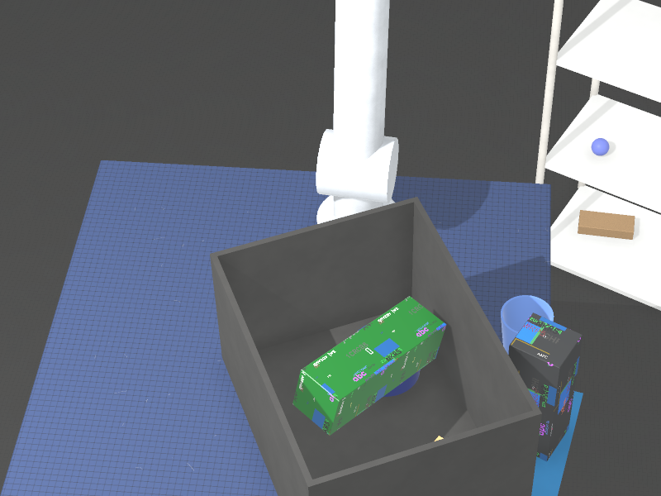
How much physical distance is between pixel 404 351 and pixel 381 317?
65 millimetres

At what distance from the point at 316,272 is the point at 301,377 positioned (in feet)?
0.663

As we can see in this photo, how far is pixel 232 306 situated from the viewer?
6.393ft

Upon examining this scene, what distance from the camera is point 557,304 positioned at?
347.2 centimetres

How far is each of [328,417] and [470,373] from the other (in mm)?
215

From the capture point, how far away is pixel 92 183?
378.6 cm

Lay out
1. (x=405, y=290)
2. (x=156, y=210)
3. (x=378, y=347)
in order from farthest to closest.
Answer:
(x=156, y=210) > (x=405, y=290) > (x=378, y=347)

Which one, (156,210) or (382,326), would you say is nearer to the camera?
(382,326)

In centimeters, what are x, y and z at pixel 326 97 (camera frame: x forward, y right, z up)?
(398.9, -1.0, 39.8)

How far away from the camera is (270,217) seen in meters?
2.369

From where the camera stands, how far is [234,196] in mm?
2402

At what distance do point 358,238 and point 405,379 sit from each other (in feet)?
0.671

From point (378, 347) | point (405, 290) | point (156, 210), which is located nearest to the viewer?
point (378, 347)

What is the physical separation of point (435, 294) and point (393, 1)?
2.308 meters

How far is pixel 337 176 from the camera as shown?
2203 millimetres

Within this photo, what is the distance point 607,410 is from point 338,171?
129.9 centimetres

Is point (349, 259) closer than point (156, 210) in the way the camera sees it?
Yes

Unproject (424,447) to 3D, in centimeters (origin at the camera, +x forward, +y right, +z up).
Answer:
(178.8, 11.2, -23.7)

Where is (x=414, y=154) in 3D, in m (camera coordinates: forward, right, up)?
(3.831, 0.214, 0.239)

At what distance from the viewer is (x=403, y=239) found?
211.9 cm

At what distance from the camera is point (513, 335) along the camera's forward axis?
207.4 centimetres

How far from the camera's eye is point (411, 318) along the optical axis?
2.049 meters
